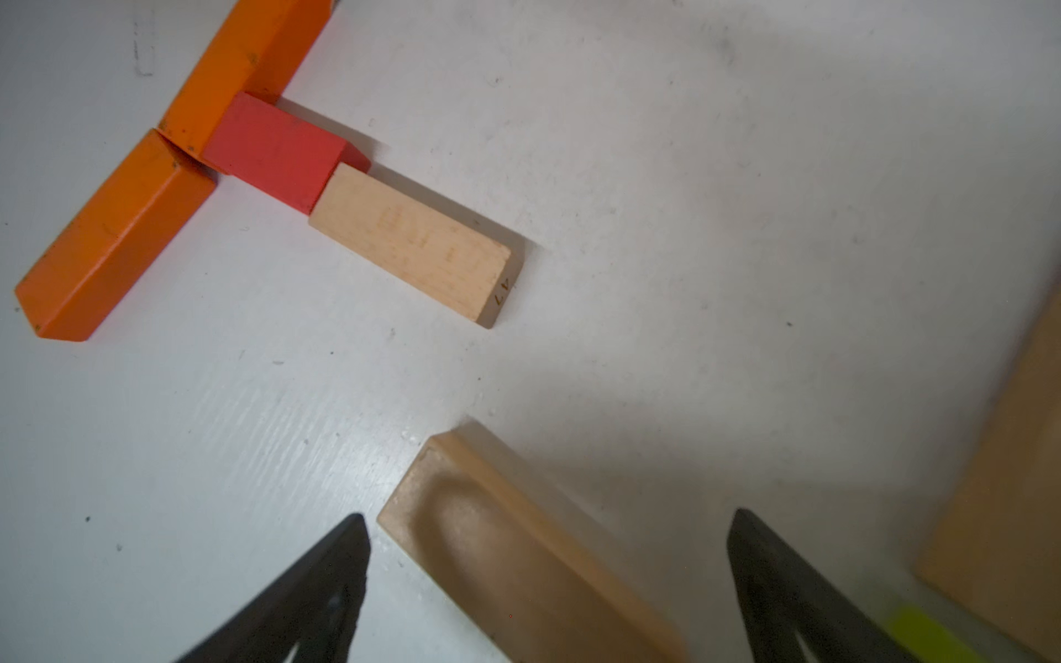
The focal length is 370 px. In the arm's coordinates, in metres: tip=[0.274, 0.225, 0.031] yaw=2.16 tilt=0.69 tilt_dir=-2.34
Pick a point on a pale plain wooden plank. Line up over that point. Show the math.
Pale plain wooden plank: at (506, 551)
Going straight down, the gripper lands at: (546, 525)
Gap right in the image: about -0.010 m
Gap up in the image: about -0.006 m
Image right, in the arm's axes = (cos(yaw), sin(yaw)) = (cos(2.16), sin(2.16)) = (-0.556, 0.831)
Image up, in the arm's axes = (-sin(yaw), cos(yaw)) = (-0.831, -0.556)
Move = gap right * image right + gap up * image up = -0.010 * (-0.556, 0.831) + (-0.006) * (-0.831, -0.556) = (0.011, -0.005) m
Target = tip + move = (0.274, 0.225) + (0.011, -0.005) = (0.285, 0.220) m
Distance to move = sqrt(0.011^2 + (-0.005)^2) = 0.012 m
Lined up already (within 0.02 m)? 0.012 < 0.02, so yes
